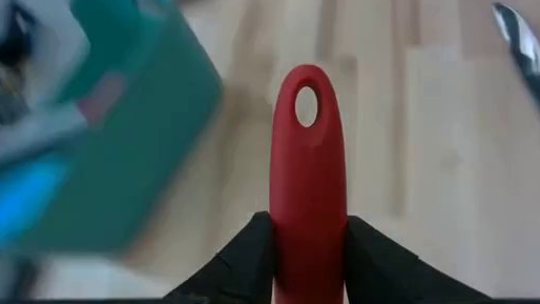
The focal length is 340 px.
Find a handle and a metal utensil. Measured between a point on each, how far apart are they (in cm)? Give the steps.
Handle: pixel (308, 180), depth ≈ 8.9 cm
Metal utensil: pixel (527, 52), depth ≈ 25.7 cm
Offset across the image ≈ 20.6 cm
Depth offset = 25.7 - 8.9 = 16.8 cm
Total distance = √(offset across the image² + depth offset²) = √(20.6² + 16.8²) = 26.6 cm
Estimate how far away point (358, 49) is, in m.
0.324
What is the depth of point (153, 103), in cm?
29.4
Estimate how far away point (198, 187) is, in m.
0.339
